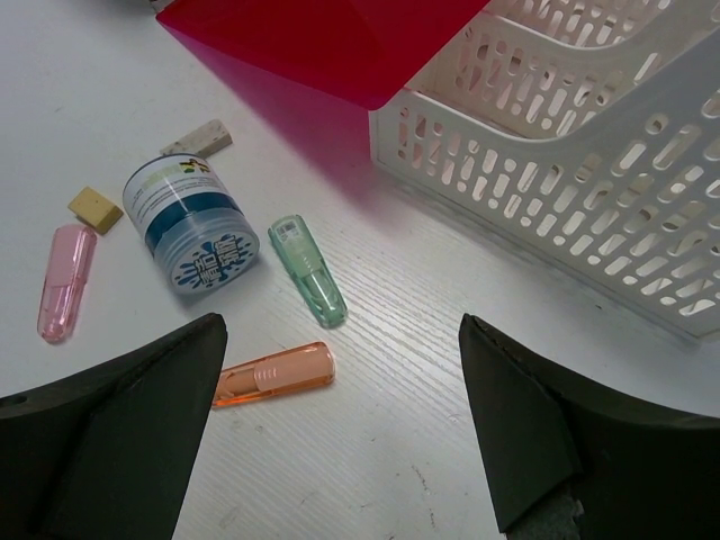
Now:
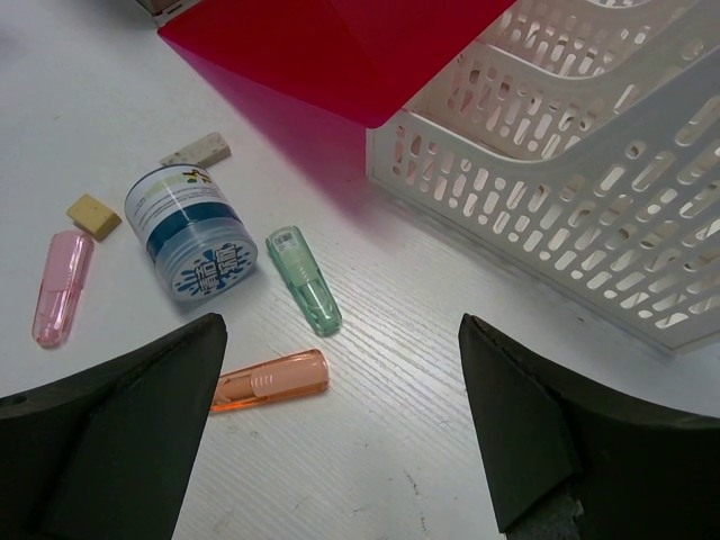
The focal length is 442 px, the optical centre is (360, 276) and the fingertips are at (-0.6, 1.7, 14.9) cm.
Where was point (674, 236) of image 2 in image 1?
[700, 217]
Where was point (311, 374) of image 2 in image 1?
[315, 367]
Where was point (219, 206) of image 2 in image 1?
[218, 196]
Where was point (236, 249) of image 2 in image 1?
[236, 240]
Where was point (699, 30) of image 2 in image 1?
out of view
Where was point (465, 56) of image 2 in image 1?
[473, 30]
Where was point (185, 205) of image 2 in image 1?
[182, 196]
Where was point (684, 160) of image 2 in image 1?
[711, 134]
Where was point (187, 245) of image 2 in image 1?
[185, 237]
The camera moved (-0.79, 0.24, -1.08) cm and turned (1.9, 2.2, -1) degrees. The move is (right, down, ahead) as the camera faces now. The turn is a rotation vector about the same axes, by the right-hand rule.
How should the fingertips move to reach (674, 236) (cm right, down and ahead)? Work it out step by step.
Same point in image 1: (700, 217)
Lens distortion: small
Corrected for the turn = (700, 217) rotated by (-1.9, -2.2, 1) degrees = (673, 239)
Parallax in y = 239 - 236 = 3 px, too small to triangulate
Depth ≈ 21.7 cm
Right of the camera ≈ 15.6 cm
Down from the camera ≈ -2.0 cm
Offset = (right, down, depth) - fingertips = (15.6, -2.0, 21.7) - (-0.6, 1.7, 14.9) = (16.2, -3.7, 6.8) cm
If I closed now, would that point be between the fingertips? no
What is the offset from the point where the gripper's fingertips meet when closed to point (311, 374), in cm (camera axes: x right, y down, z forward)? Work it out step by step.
Same point in image 1: (315, 367)
Lens distortion: small
Corrected for the turn = (315, 367) rotated by (-1.9, -2.2, 1) degrees = (296, 382)
Parallax in x = 296 - 311 = -15 px
Pixels from centre = 296 - 360 = -64 px
Depth = (focal length · move right - pixels from centre · move ahead) / parallax = (442 · (-0.79) - (-64) · (-1.08)) / (-15) = (-349.18 - 69.12) / (-15) = -418.3 / (-15) = 27.9 cm
Right of the camera = (x - centre x) · depth / focal length = (311 - 360) · 27.9 / 442 = -3.1 cm
Down from the camera = (y - centre y) · depth / focal length = (374 - 276) · 27.9 / 442 = 6.2 cm
Offset = (right, down, depth) - fingertips = (-3.1, 6.2, 27.9) - (-0.6, 1.7, 14.9) = (-2.5, 4.5, 13.0) cm
If I closed now, would that point be between the fingertips? no
